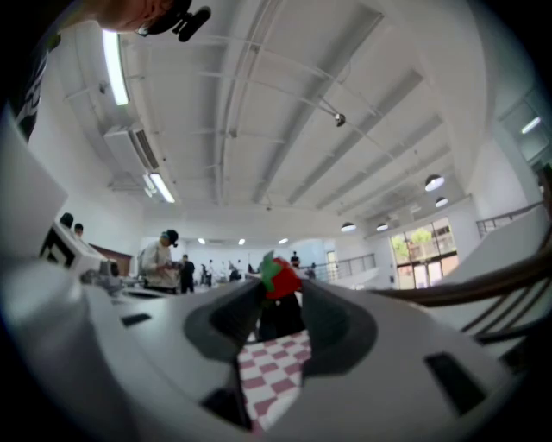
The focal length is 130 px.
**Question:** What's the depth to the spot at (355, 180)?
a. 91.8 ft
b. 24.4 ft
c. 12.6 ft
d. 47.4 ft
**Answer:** c

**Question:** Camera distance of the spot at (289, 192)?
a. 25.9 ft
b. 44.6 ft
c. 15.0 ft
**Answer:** c

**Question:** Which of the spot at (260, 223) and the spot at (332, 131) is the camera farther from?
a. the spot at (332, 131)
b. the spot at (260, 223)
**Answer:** b

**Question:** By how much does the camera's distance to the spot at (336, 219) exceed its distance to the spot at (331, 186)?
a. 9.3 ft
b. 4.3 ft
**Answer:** b

